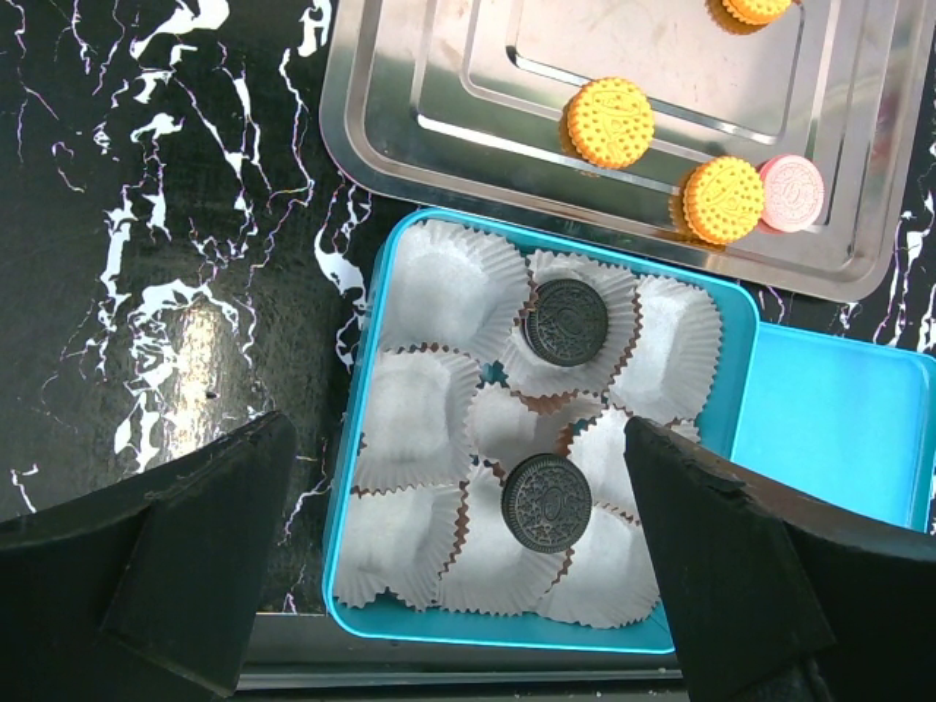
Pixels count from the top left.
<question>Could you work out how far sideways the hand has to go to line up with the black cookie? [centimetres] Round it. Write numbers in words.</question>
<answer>right by four centimetres</answer>
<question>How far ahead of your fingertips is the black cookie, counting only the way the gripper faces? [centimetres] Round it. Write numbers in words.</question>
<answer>four centimetres</answer>
